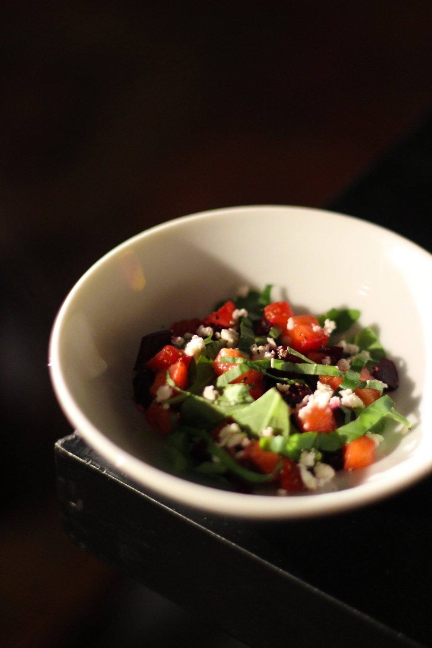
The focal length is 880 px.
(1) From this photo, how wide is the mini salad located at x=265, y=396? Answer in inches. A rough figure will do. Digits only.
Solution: 4
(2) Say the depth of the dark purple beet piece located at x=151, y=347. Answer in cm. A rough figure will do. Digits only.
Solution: 34
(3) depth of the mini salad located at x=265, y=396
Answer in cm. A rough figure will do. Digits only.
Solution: 31
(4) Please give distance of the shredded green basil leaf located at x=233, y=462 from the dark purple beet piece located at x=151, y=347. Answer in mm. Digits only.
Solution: 66
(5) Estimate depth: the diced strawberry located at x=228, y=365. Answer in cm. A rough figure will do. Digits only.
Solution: 33
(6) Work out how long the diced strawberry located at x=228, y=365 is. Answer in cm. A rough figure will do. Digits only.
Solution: 2
